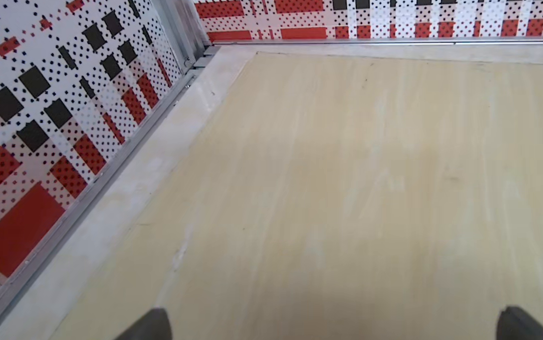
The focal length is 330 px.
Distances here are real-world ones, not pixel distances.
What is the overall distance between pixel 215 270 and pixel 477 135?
0.678 ft

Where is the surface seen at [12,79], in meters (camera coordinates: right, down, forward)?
(-0.216, -0.075, 0.326)

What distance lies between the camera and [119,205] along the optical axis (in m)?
0.31

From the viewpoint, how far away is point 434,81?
0.930 feet

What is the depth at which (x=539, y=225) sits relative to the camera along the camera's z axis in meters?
0.18

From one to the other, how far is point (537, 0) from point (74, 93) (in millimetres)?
531

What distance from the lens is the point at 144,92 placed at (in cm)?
46.5

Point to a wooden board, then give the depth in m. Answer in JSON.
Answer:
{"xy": [366, 178], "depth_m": 0.236}

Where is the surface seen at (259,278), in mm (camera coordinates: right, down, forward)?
(-5, 60, 213)

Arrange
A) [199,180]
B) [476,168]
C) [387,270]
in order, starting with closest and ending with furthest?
[387,270], [476,168], [199,180]

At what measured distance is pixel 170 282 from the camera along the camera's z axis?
22.5cm

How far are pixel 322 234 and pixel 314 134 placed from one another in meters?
0.09

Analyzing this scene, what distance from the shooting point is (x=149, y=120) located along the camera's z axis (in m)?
0.46

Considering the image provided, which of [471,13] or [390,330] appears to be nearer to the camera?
[390,330]

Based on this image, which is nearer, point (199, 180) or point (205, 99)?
point (199, 180)

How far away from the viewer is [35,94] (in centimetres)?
34.6

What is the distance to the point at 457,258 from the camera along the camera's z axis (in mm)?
184

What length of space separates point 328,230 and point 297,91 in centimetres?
14.8
